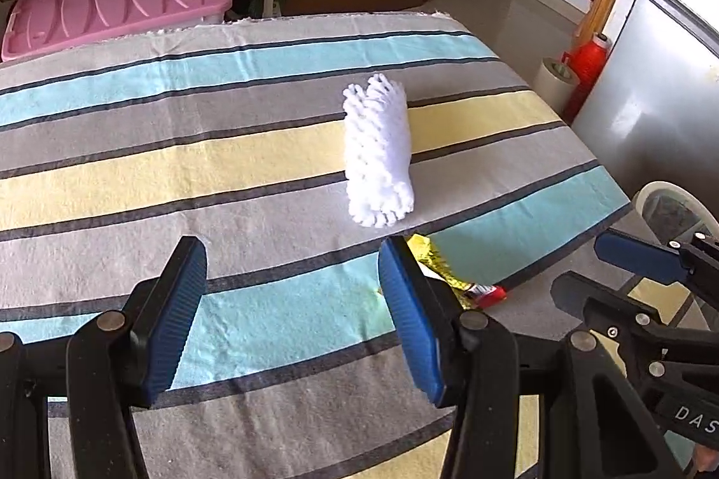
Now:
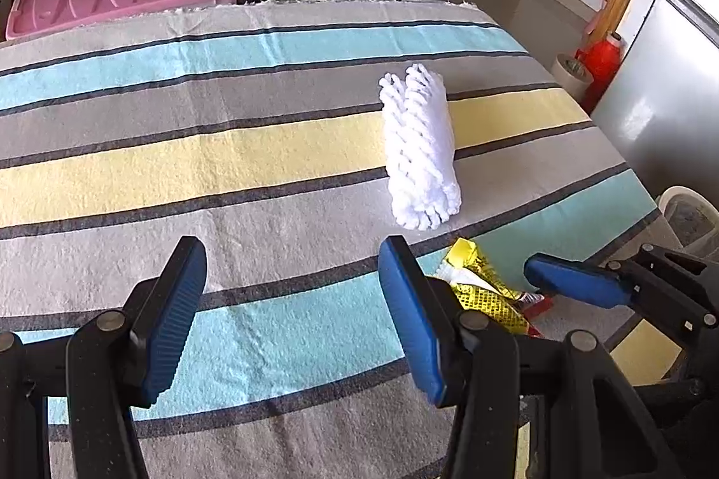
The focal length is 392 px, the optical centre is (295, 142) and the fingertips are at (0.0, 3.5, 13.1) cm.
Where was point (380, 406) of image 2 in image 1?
[335, 387]
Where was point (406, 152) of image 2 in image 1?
[363, 156]
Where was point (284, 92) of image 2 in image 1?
[255, 105]
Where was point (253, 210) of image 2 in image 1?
[222, 212]
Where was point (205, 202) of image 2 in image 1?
[180, 205]
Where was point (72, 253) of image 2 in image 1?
[63, 252]
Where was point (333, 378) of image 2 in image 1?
[291, 360]
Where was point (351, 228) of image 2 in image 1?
[312, 226]
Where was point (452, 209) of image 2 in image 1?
[405, 208]
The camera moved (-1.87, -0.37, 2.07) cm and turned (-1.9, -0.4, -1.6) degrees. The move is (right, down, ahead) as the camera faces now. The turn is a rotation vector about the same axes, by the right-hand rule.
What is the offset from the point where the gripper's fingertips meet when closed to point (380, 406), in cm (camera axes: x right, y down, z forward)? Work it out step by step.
Match in image 1: (335, 387)
Lens distortion: too large to triangulate
Depth by eye ≈ 13.0 cm
Right of the camera ≈ 3.4 cm
Down from the camera ≈ 10.7 cm
From the fingertips = (right, down, depth) - fingertips = (3.4, 10.7, 13.0) - (0.0, 3.5, 13.1) = (3.4, 7.2, -0.1) cm
Between the fingers? no
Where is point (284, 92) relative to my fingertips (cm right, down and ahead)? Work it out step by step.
Match in image 1: (255, 105)
Lens distortion: small
Corrected for the turn = (255, 105) rotated by (1.9, 0.4, 1.6) degrees = (259, 91)
Shift in x = 259 - 284 = -25 px
Pixels from centre = 259 - 295 = -36 px
Depth = (focal length × move right - pixels from centre × move ahead) / shift = (392 × (-1.87) - (-36) × 2.07) / (-25) = (-733.04 - (-74.52)) / (-25) = -658.52 / (-25) = 26.3 cm
Right of the camera = (x - centre x) × depth / focal length = (284 - 295) × 26.3 / 392 = -0.7 cm
Down from the camera = (y - centre y) × depth / focal length = (92 - 142) × 26.3 / 392 = -3.4 cm
From the fingertips = (right, down, depth) - fingertips = (-0.7, -3.4, 26.3) - (0.0, 3.5, 13.1) = (-0.7, -6.9, 13.2) cm
Between the fingers? no
